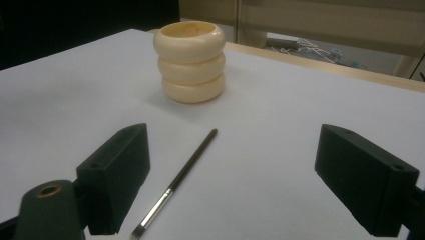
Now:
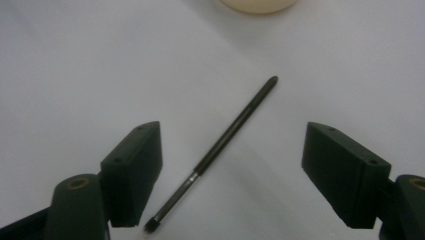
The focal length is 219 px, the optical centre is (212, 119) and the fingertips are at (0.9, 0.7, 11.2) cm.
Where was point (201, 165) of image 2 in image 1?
[174, 181]
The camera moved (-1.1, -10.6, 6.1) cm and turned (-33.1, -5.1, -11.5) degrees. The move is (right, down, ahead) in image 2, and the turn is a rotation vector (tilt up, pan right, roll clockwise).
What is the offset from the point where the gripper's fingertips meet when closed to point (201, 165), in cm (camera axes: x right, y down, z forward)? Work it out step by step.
In image 1: (174, 181)
Lens distortion: small
Corrected for the turn = (174, 181) rotated by (33.1, 5.1, 11.5) degrees = (195, 45)
Disparity in y = 45 − 165 = -120 px
Pixels from centre = 45 − 119 = -74 px
Depth = (focal length × move down − pixels from centre × move ahead) ÷ disparity = (219 × (-10.6) − (-74) × 6.1) ÷ (-120) = (-2321.4 − (-451.4)) ÷ (-120) = -1870 ÷ (-120) = 15.6 cm
Right of the camera = (x − centre x) × depth ÷ focal length = (201 − 212) × 15.6 ÷ 219 = -0.8 cm
Down from the camera = (y − centre y) × depth ÷ focal length = (165 − 119) × 15.6 ÷ 219 = 3.3 cm
From the fingertips = (right, down, depth) − fingertips = (-0.8, 3.3, 15.6) − (0.9, 0.7, 11.2) = (-1.7, 2.6, 4.4) cm
Between the fingers? no
